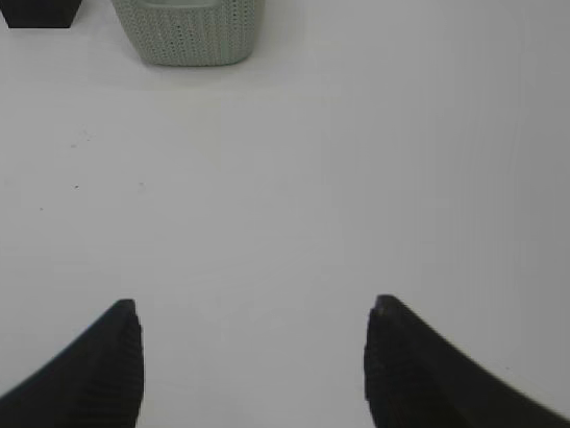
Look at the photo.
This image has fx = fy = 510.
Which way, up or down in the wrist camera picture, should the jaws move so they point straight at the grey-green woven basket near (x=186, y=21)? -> up
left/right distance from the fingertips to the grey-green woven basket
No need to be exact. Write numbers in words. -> five centimetres left
